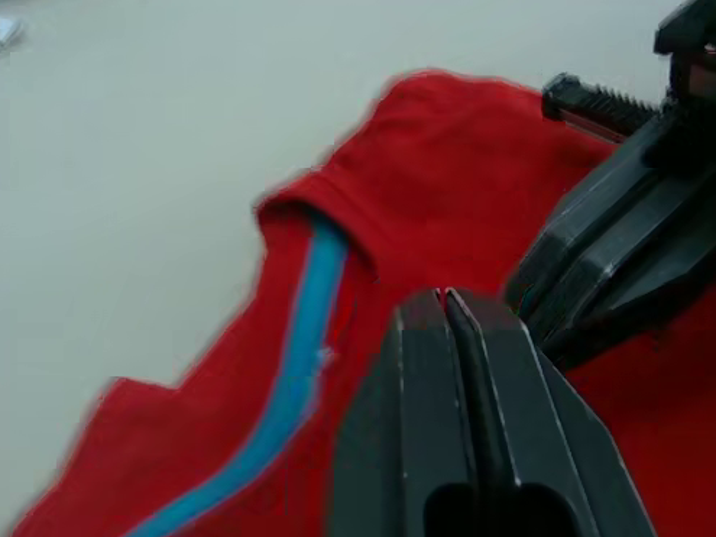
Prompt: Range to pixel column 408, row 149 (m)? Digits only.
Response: 0.203

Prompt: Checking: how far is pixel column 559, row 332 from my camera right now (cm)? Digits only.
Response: 11.2

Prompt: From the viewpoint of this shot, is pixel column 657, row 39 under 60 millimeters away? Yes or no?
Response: No.

